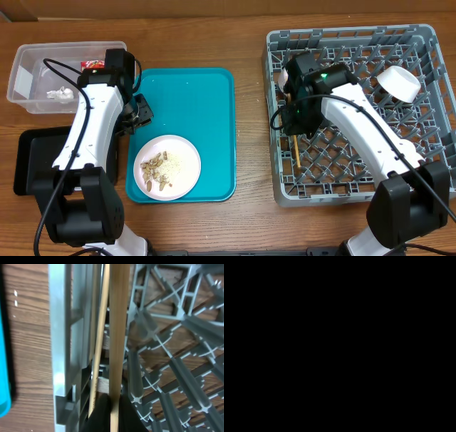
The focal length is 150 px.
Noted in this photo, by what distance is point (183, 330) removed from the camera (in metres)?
0.18

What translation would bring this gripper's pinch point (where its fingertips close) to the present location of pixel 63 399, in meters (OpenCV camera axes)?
(-0.041, 0.007, 0.029)

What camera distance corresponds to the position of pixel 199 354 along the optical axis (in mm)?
165

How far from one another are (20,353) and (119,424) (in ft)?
0.68

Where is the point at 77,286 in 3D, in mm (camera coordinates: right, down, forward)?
(-27, -48, 117)

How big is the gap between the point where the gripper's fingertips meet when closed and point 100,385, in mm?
128

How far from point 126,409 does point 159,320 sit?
0.13 metres

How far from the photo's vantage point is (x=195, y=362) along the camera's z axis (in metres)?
0.20

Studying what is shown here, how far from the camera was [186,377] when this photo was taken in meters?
0.15

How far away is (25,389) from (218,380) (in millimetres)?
287

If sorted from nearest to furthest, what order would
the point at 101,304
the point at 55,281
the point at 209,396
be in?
the point at 55,281 → the point at 101,304 → the point at 209,396

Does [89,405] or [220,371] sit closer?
[220,371]

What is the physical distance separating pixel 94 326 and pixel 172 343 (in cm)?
10.1

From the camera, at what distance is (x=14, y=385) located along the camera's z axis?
245mm

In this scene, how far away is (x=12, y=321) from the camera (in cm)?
20.3

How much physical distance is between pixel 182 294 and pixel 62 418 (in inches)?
6.50

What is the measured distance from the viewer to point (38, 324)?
20.0 centimetres

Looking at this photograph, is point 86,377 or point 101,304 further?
point 86,377

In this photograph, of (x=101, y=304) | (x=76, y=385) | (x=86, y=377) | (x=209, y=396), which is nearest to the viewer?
(x=76, y=385)

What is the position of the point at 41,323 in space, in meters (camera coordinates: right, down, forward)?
(-0.093, -0.032, 0.199)

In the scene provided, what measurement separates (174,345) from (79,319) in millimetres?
129

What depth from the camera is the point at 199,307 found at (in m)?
0.17

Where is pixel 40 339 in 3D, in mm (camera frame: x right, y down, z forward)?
(-98, -13, 208)

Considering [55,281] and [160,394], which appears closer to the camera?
[55,281]

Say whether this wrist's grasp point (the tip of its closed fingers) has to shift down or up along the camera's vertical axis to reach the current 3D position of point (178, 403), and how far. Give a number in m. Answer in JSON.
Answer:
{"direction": "down", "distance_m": 0.048}

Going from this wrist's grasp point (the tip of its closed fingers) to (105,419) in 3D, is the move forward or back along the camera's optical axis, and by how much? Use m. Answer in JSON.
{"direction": "back", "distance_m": 0.023}

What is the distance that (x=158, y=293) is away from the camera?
164 millimetres
